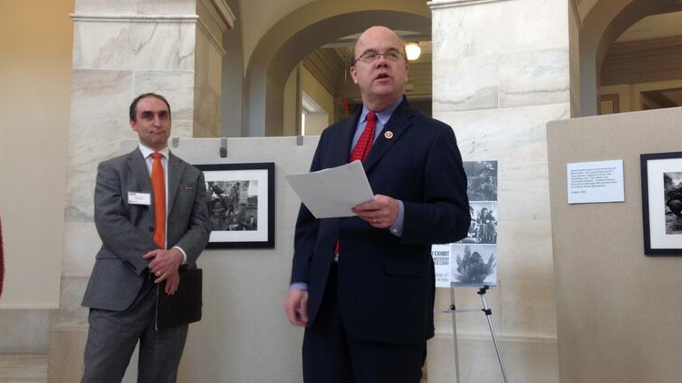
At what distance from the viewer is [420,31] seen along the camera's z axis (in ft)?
29.7

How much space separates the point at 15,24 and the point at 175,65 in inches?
141

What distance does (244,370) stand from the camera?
13.6ft

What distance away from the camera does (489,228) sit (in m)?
3.99

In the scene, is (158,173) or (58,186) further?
(58,186)

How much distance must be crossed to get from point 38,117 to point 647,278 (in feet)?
22.3

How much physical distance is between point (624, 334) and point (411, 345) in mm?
2198

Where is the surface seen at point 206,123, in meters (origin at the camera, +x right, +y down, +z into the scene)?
(-1.16, -0.59, 5.58)

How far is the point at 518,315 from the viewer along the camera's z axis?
14.4 ft

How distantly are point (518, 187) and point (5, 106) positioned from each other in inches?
241

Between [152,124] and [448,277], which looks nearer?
[152,124]

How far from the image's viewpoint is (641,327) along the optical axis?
3556 mm

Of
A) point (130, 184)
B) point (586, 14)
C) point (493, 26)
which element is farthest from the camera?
point (586, 14)

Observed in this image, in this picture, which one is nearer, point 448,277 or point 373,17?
point 448,277

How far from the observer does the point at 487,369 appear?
4405mm

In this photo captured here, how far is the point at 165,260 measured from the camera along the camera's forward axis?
3.07 m

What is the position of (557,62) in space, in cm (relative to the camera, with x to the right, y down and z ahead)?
(152, -90, 450)

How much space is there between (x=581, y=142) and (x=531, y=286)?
1137 mm

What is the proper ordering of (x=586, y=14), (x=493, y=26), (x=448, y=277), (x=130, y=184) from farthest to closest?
1. (x=586, y=14)
2. (x=493, y=26)
3. (x=448, y=277)
4. (x=130, y=184)

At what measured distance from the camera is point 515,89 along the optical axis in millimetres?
4583

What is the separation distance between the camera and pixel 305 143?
421cm

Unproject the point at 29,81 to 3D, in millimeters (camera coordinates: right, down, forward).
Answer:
(-3682, -1303, 7664)

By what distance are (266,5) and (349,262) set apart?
7444mm
